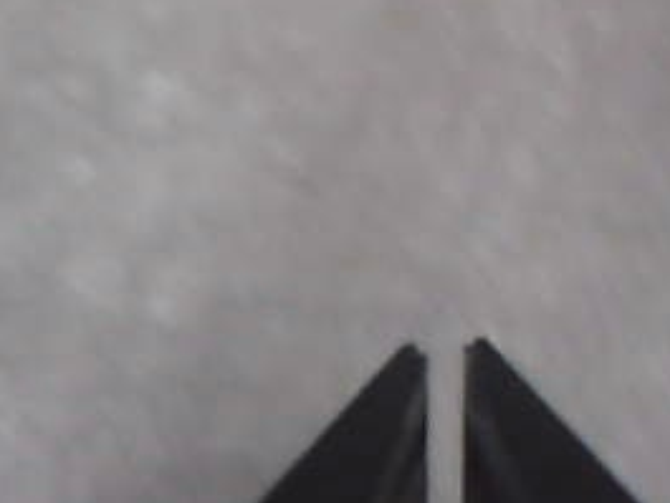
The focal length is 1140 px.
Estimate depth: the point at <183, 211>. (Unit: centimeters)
60.6 centimeters
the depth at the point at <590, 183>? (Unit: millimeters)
512 millimeters
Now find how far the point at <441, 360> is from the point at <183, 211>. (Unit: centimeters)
19.0 centimeters
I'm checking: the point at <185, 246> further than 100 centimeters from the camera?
No
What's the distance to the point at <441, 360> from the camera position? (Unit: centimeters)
47.7 centimeters
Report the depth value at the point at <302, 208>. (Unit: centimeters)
57.3 centimeters
